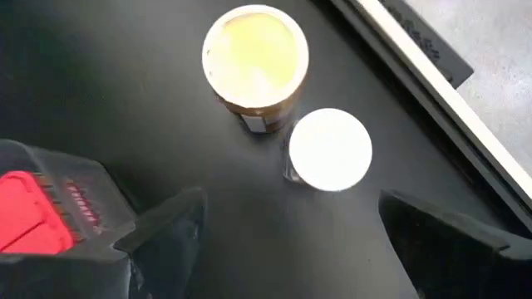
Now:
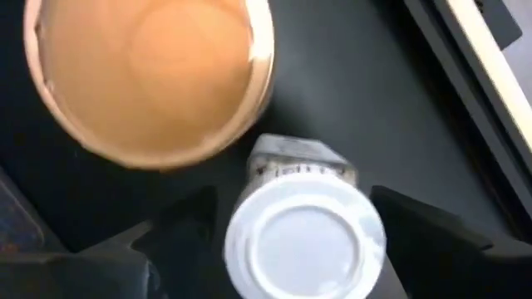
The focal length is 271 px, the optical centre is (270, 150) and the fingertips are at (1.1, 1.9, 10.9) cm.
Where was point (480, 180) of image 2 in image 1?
[450, 164]
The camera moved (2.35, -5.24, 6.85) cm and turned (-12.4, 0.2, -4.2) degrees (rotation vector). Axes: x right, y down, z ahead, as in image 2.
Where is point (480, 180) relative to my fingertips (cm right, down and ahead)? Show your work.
Match in image 1: (450, 164)
Lens distortion: small
Without the rotation = (450, 164) rotated by (12.4, -0.2, 4.2) degrees = (451, 118)
Shift in y = 118 - 180 = -62 px
Pixels from centre = 118 - 150 = -32 px
Depth = (focal length * move down - pixels from centre * move ahead) / shift = (271 * (-5.24) - (-32) * 6.85) / (-62) = (-1420.04 - (-219.2)) / (-62) = -1200.84 / (-62) = 19.4 cm
Right of the camera ~ 15.2 cm
Down from the camera ~ 2.2 cm
Offset = (right, down, depth) - fingertips = (15.2, 2.2, 19.4) - (1.1, 1.9, 10.9) = (14.1, 0.3, 8.5) cm
Would the fingertips close on that exact spot? no
